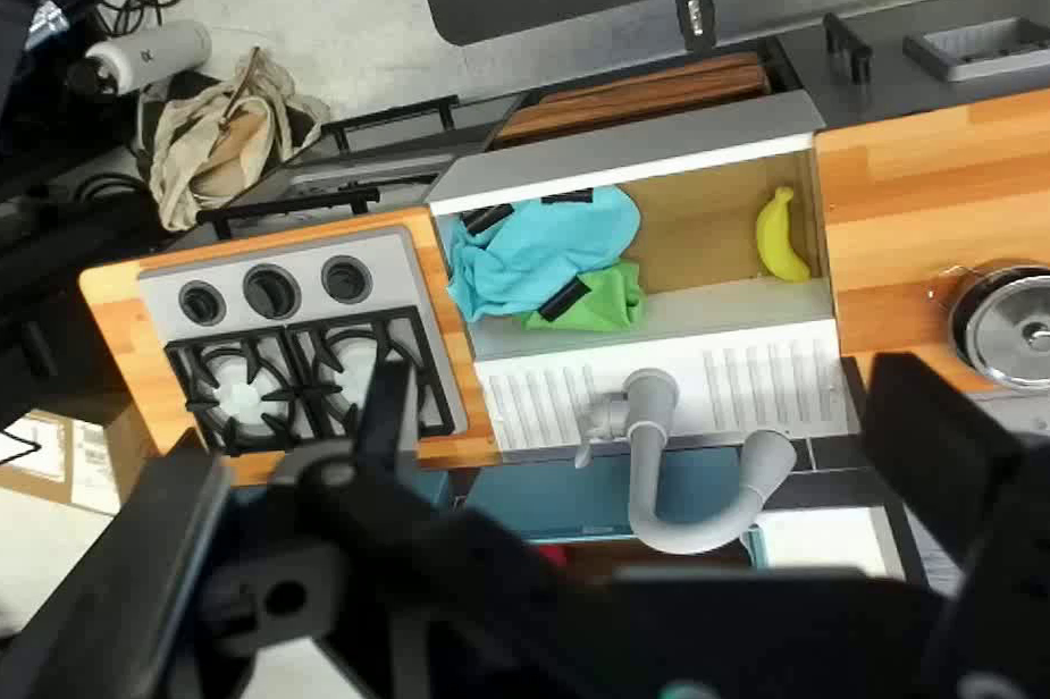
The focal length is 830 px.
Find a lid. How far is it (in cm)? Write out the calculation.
Pixel: (1040, 337)
Opposite edges: (1039, 276), (1039, 389)
Span in the image = 389 - 276 = 113 px
Actual span ~ 8.9 cm
Distance = focal length * actual span / span in the image = 830 * 8.9 / 113 = 65.4 cm
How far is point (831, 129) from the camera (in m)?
0.649
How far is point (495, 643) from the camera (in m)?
0.080
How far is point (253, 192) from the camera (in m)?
1.072
